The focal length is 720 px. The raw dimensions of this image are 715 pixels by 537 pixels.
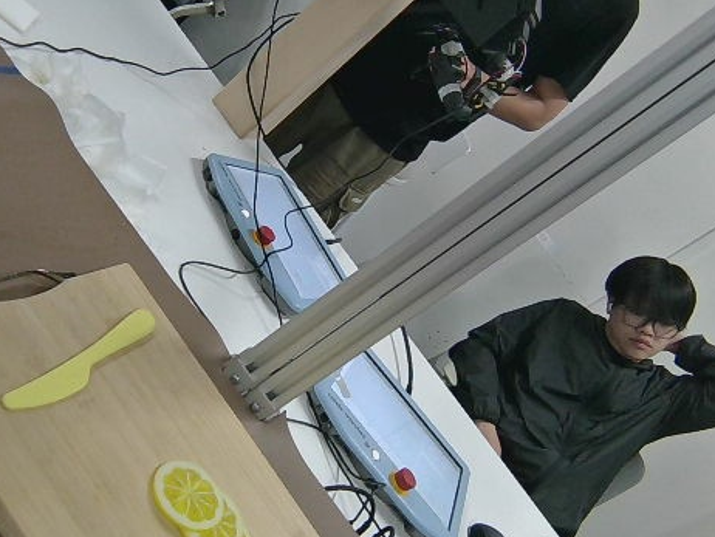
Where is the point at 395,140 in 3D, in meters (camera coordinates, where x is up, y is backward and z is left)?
(0.292, -1.627, -0.086)

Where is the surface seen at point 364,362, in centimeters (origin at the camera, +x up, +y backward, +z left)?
(-14.5, -110.3, -1.0)

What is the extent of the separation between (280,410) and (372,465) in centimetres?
30.0

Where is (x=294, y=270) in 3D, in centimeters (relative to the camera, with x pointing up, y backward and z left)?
(-0.2, -110.4, 9.7)

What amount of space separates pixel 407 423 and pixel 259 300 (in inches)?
11.76

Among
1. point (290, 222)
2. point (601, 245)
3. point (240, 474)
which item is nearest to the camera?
point (240, 474)

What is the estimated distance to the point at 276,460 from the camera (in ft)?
2.152

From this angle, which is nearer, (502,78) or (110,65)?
(110,65)

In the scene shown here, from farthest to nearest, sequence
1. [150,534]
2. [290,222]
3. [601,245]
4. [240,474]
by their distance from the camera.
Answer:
[601,245], [290,222], [240,474], [150,534]

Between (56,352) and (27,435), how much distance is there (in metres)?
0.077

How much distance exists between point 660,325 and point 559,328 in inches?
9.19

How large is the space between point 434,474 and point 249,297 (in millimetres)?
381

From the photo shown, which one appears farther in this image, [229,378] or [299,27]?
[299,27]

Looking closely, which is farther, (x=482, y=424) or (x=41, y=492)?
(x=482, y=424)

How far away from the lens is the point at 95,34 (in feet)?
3.640

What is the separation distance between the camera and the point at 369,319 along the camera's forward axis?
24.54 inches

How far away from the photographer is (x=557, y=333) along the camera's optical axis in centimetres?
183.4

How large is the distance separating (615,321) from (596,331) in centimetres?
6.3

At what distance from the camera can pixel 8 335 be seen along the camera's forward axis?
1.605 feet

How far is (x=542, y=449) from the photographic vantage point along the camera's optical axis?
65.38 inches

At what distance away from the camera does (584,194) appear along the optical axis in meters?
0.556

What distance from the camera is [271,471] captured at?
629mm

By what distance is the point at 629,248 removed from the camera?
2408mm
